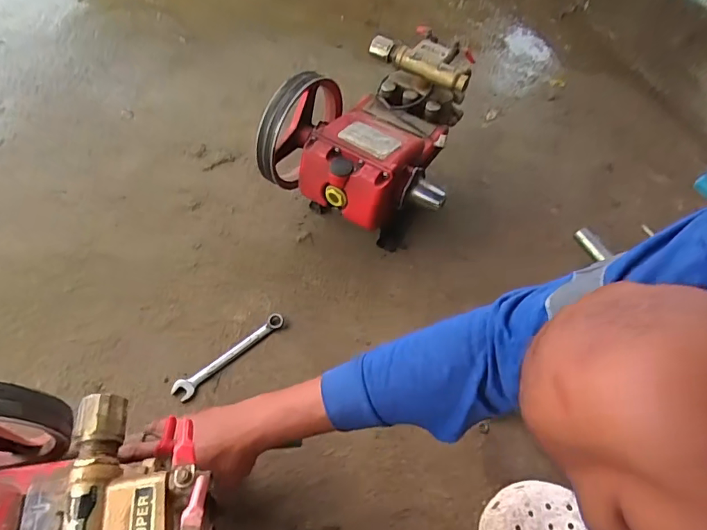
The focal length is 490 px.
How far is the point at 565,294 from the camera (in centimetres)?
35.6

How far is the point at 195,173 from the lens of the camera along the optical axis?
0.91m

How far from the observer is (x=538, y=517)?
1.807 feet

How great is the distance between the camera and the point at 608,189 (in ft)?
3.19

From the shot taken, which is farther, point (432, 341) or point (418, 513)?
point (418, 513)

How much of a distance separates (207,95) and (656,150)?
94.1 centimetres

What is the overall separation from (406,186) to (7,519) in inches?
22.60

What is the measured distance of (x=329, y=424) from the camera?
1.522 ft

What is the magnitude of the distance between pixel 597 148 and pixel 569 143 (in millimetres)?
56

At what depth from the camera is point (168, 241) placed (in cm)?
81.2

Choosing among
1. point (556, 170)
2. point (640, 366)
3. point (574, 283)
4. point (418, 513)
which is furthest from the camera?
point (556, 170)

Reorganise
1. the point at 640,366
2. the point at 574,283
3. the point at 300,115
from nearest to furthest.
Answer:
1. the point at 640,366
2. the point at 574,283
3. the point at 300,115

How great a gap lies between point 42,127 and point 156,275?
1.515 ft

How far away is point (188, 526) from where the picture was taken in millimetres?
296

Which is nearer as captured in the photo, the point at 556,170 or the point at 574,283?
the point at 574,283

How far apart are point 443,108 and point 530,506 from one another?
1.904 ft

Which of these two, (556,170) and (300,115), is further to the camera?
(556,170)

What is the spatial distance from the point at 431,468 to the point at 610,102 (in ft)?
3.25

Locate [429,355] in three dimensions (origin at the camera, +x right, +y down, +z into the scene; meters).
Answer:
(0.068, 0.082, 0.443)

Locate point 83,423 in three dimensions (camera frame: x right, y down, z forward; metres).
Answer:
(-0.188, 0.110, 0.334)

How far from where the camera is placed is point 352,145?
27.72 inches

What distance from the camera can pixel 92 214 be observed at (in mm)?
837

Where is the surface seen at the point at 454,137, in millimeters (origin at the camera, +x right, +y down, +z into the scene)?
(206, -261, 1025)
